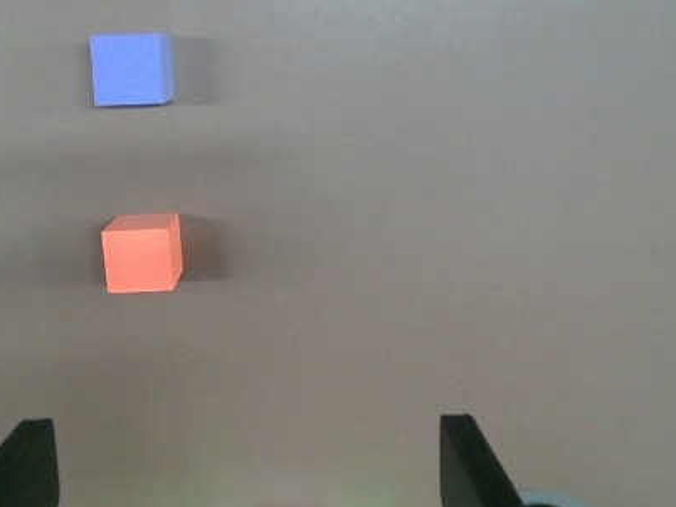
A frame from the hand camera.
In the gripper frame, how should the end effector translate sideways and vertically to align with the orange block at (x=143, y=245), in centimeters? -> left 12.0 cm; down 4.1 cm
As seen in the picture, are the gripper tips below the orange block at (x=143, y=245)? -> yes
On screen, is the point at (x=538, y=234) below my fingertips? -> no
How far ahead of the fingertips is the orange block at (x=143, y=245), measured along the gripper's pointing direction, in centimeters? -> 43.0 cm
